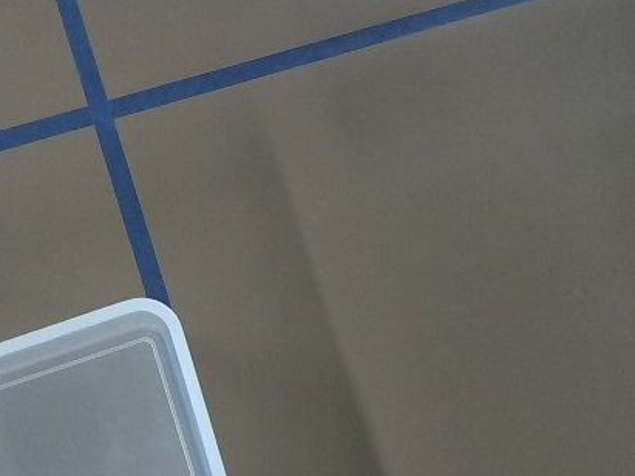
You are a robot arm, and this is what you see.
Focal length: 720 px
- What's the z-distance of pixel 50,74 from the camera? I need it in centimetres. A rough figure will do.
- 34 centimetres
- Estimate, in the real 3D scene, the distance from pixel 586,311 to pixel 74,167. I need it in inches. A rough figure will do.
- 11 inches
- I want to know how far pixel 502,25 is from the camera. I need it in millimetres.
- 388 millimetres
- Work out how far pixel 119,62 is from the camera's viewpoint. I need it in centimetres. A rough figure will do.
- 35 centimetres
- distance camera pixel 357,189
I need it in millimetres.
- 365 millimetres
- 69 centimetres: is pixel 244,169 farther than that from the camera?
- no
